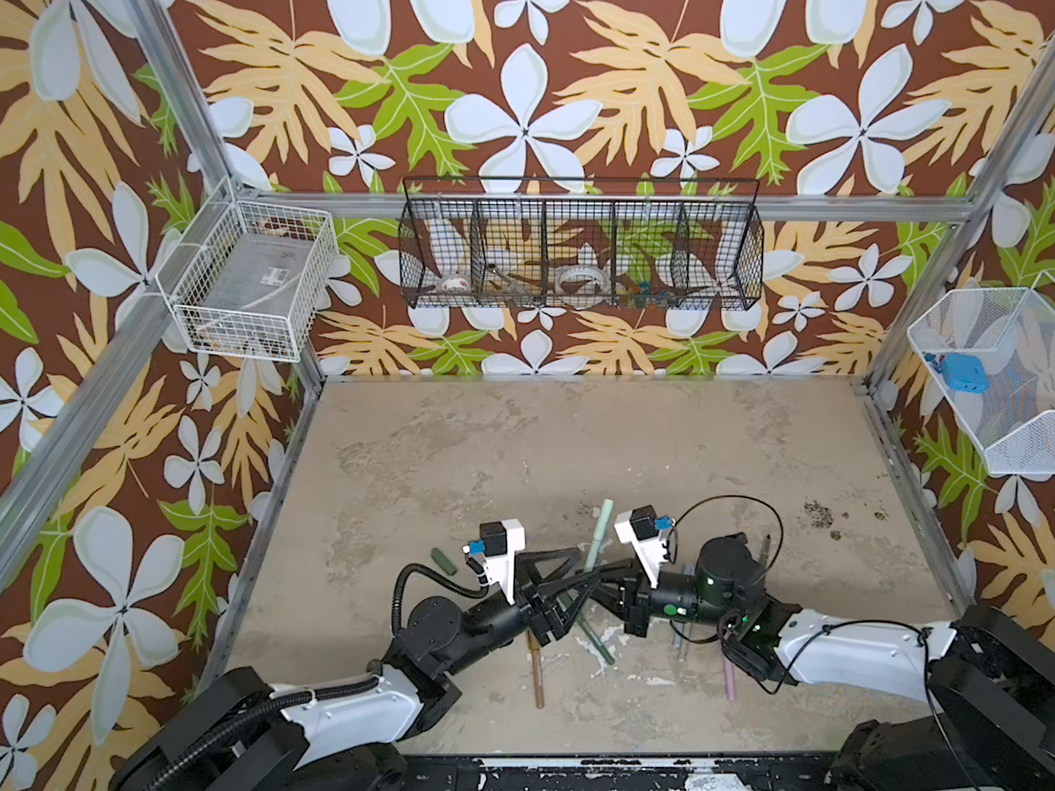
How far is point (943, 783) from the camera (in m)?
0.558
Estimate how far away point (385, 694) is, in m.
0.585
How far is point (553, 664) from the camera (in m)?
0.866
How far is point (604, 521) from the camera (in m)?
0.707
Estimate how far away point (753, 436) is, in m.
1.135
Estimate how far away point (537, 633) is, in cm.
66.3
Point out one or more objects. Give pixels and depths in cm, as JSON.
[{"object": "blue object in basket", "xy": [963, 373], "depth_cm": 86.7}]
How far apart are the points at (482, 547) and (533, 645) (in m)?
0.291
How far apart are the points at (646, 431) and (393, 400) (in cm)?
52.9
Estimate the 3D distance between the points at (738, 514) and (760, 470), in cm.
11.2
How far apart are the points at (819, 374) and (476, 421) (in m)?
0.741
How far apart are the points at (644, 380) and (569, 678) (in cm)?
64.2
